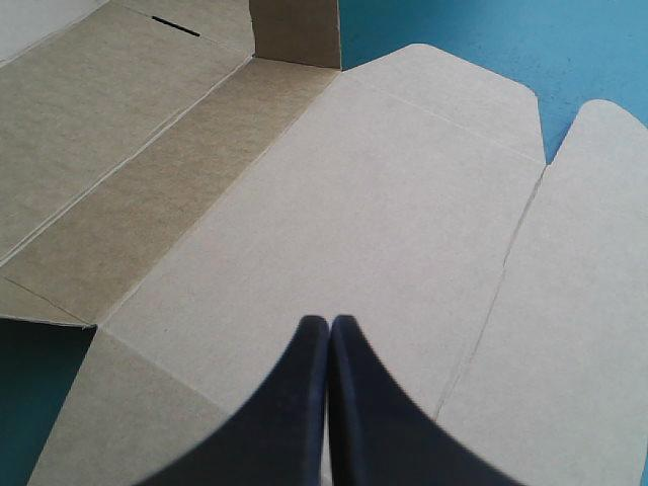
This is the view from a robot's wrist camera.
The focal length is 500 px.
Operator: Find the depth of the spot at pixel (x=272, y=230). Use a full sentence.
Robot: Relative to the camera, the spot at pixel (x=272, y=230) sits at a depth of 340 mm.
Operator: Which has the lower depth value, the spot at pixel (x=300, y=146) or the spot at pixel (x=311, y=254)? Use a full sentence.
Robot: Between the spot at pixel (x=300, y=146) and the spot at pixel (x=311, y=254), the one more in the foreground is the spot at pixel (x=311, y=254).
Operator: What distance is the spot at pixel (x=320, y=80) from the camera at? Use a full sentence.
Robot: Measured from the camera, the spot at pixel (x=320, y=80) is 445 mm away.
Operator: Which of the spot at pixel (x=286, y=33) and the spot at pixel (x=597, y=219) is at the front, depth-wise? Use a full sentence.
Robot: Comparing the spot at pixel (x=286, y=33) with the spot at pixel (x=597, y=219), the nearer to the camera is the spot at pixel (x=597, y=219).
